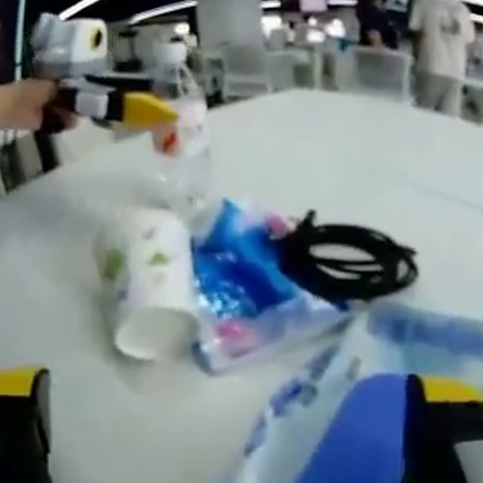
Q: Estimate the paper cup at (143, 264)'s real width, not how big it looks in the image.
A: approx. 0.054 m
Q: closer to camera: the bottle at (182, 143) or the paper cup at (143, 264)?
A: the paper cup
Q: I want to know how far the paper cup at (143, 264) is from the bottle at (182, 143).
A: approx. 0.168 m
